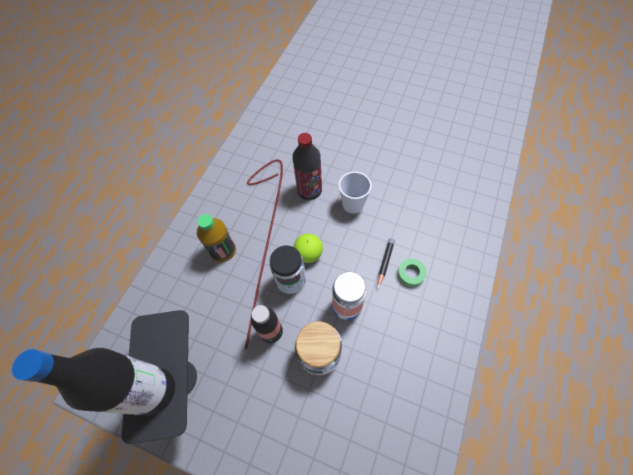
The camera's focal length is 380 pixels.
Q: Depth difference? the surface at <116, 231> vs. the jar seen at <288, 269>. Report lengths in inches. No need to be exact. Number only.
A: 43
Q: is the surface at <22, 138> behind the bottle seen at <215, 238> depth-wise
Answer yes or no.
A: yes
Q: Which of the surface at <225, 209> and the surface at <261, 368> is at the front, depth-wise?
A: surface at <261, 368>
